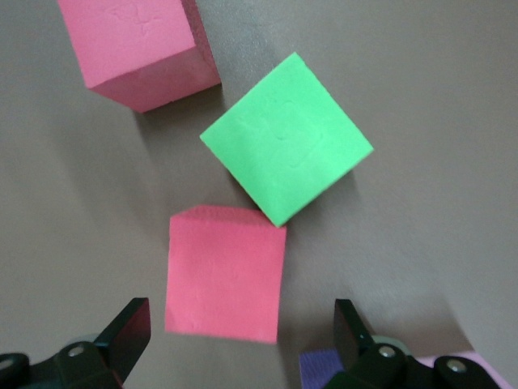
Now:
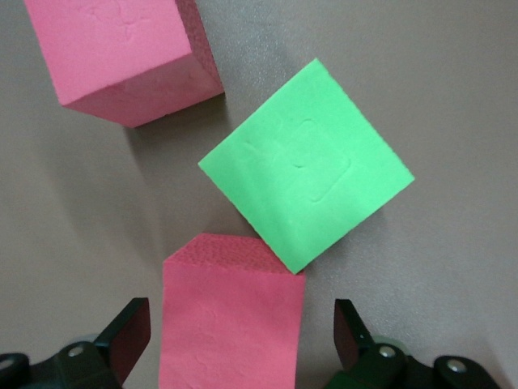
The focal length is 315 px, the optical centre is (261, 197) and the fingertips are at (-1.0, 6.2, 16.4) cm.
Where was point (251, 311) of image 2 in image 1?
[242, 259]
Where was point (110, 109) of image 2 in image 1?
[126, 94]
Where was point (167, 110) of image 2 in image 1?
[172, 97]
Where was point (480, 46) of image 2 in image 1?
[437, 45]
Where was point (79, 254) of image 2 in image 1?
[89, 227]
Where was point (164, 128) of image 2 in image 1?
[169, 113]
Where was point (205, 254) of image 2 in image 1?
[204, 214]
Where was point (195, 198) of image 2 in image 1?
[195, 174]
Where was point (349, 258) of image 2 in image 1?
[327, 227]
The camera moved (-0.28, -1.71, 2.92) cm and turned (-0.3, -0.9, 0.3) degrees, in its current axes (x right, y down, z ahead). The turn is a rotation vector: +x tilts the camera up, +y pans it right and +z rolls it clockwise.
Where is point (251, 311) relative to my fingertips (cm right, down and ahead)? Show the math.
Match in image 1: (242, 259)
Lens distortion: small
Without the rotation = (242, 259) rotated by (0.3, 0.9, -0.3) degrees = (247, 257)
Disparity in y = 257 - 311 = -54 px
Pixels from centre = 257 - 197 = 60 px
Depth = (focal length * move down - pixels from centre * move ahead) / disparity = (315 * (-1.71) - 60 * 2.92) / (-54) = (-538.65 - 175.2) / (-54) = -713.85 / (-54) = 13.2 cm
Right of the camera = (x - centre x) * depth / focal length = (251 - 261) * 13.2 / 315 = -0.4 cm
Down from the camera = (y - centre y) * depth / focal length = (311 - 197) * 13.2 / 315 = 4.8 cm
Offset = (right, down, depth) - fingertips = (-0.4, 4.8, 13.2) - (-1.0, 6.2, 16.4) = (0.6, -1.4, -3.2) cm
Between the fingers? maybe
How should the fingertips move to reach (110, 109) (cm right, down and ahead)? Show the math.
Match in image 1: (126, 94)
Lens distortion: small
Without the rotation = (126, 94) rotated by (0.3, 0.9, -0.3) degrees = (131, 94)
Disparity in x = 131 - 110 = 21 px
Pixels from centre = 131 - 261 = -130 px
Depth = (focal length * move right - pixels from centre * move ahead) / disparity = (315 * (-0.28) - (-130) * 2.92) / 21 = (-88.2 - (-379.6)) / 21 = 291.4 / 21 = 13.9 cm
Right of the camera = (x - centre x) * depth / focal length = (110 - 261) * 13.9 / 315 = -6.7 cm
Down from the camera = (y - centre y) * depth / focal length = (109 - 197) * 13.9 / 315 = -3.9 cm
Offset = (right, down, depth) - fingertips = (-6.7, -3.9, 13.9) - (-1.0, 6.2, 16.4) = (-5.7, -10.1, -2.5) cm
Between the fingers? no
